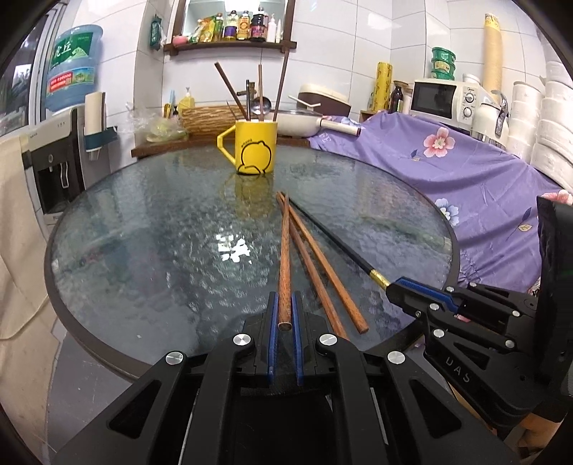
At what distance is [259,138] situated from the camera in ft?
1.248

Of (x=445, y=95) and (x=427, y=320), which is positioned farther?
(x=445, y=95)

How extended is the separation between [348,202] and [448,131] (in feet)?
2.527

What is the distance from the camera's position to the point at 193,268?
0.186 metres

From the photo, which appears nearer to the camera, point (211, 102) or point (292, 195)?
point (292, 195)

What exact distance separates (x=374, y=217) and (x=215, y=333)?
0.265 m

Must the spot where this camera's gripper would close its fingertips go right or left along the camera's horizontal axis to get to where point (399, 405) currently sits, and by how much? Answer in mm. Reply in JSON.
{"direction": "right", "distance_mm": 33}

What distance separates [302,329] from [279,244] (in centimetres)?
14.4

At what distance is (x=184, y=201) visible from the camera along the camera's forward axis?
30.1 centimetres

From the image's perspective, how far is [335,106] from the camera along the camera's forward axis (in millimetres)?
1012

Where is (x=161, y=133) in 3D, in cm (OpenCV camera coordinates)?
(-56.1, -48.0, 78.3)

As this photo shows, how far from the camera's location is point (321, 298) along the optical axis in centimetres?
16.7

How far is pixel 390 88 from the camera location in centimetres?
101.5

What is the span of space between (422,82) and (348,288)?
1269 millimetres

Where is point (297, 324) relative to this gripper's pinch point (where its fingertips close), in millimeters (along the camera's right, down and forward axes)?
(5, 3, -37)

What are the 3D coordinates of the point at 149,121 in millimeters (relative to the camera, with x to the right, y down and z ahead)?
(-593, -516, 710)

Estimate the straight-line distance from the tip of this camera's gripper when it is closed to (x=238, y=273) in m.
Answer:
0.070

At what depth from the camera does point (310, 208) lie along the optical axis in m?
0.310

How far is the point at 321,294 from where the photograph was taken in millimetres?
169

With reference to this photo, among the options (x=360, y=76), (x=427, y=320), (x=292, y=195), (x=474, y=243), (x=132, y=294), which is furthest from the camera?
(x=360, y=76)

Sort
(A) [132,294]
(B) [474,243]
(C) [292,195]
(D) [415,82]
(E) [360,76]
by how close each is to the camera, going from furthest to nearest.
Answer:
(E) [360,76] → (D) [415,82] → (B) [474,243] → (C) [292,195] → (A) [132,294]

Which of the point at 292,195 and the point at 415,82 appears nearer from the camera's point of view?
the point at 292,195

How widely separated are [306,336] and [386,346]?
8.4cm

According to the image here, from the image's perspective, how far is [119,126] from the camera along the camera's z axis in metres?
0.681

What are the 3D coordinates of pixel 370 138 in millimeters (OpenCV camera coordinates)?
(368, -447, 839)

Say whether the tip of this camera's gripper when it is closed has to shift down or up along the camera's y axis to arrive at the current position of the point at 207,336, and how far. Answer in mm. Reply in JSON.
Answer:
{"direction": "down", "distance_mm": 29}

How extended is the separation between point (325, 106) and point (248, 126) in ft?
2.817
